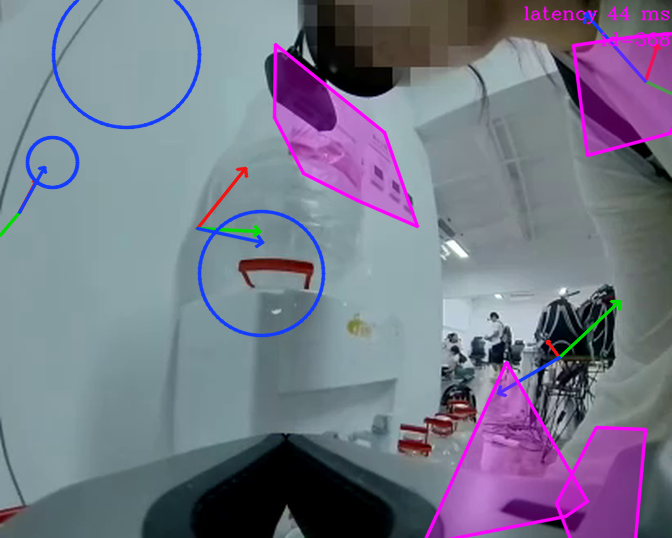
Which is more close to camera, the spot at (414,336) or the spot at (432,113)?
The spot at (414,336).
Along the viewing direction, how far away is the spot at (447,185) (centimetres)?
About 423.3 centimetres.
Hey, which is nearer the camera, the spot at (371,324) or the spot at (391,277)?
The spot at (371,324).
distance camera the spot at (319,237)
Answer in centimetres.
About 40.5 centimetres.
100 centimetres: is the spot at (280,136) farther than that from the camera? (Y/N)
N.
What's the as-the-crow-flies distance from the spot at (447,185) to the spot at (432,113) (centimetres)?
About 291.8 centimetres.
